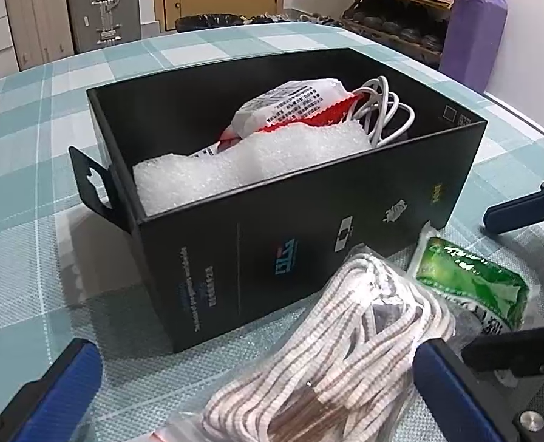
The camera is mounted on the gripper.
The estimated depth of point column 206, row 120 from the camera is 219 millimetres.
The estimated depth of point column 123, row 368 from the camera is 137 millimetres.
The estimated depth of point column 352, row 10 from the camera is 1683 millimetres.
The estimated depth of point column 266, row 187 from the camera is 114 millimetres.
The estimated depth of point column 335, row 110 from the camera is 181 millimetres.
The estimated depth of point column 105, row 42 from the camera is 1559 millimetres.
